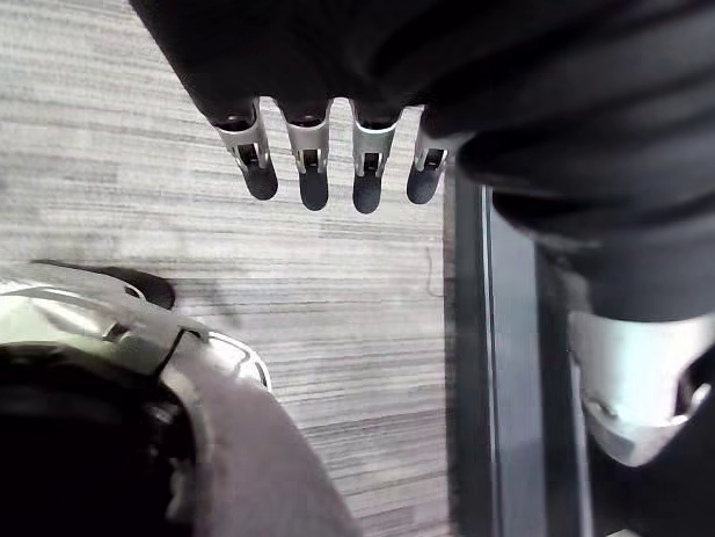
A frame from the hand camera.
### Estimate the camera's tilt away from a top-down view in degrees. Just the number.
22

